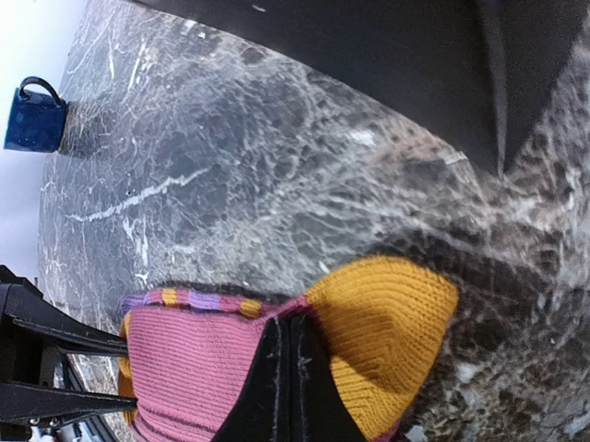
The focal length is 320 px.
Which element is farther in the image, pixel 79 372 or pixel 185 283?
pixel 79 372

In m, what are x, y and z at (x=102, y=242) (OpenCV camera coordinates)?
(-0.139, 0.016, 0.212)

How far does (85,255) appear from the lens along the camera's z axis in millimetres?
244

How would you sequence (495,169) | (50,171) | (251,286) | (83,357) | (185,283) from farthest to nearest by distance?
(50,171), (83,357), (185,283), (251,286), (495,169)

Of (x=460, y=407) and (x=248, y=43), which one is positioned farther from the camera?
(x=248, y=43)

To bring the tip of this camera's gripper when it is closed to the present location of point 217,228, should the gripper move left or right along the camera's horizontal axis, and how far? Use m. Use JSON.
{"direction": "left", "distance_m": 0.029}

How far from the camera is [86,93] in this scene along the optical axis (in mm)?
290

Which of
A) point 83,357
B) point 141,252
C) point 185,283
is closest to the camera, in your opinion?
point 185,283

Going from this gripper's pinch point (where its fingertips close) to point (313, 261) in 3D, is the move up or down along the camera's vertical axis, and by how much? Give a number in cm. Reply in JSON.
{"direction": "up", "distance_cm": 1.8}

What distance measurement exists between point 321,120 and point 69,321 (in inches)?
6.16

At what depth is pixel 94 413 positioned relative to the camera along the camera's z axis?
0.127 metres

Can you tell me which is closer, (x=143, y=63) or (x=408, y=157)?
(x=408, y=157)

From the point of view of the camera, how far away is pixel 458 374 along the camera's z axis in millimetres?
67

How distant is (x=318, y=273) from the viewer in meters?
0.095

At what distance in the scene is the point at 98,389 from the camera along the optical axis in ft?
0.774

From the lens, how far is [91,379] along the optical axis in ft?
0.809

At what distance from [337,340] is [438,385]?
3.1 cm

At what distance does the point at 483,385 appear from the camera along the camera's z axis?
62mm

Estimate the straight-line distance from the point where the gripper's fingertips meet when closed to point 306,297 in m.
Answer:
0.013

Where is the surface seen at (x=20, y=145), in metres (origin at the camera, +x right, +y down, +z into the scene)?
(-0.362, -0.105, 0.318)

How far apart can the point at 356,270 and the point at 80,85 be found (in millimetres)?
414

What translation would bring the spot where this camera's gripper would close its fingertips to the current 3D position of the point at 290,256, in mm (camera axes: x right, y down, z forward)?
(1, -19, 21)

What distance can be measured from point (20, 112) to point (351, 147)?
1.438 ft

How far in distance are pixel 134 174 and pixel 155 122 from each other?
37mm

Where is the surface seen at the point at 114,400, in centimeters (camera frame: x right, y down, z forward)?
(-8.5, 8.9, 12.4)

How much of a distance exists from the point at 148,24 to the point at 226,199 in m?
0.180

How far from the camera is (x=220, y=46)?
132 mm
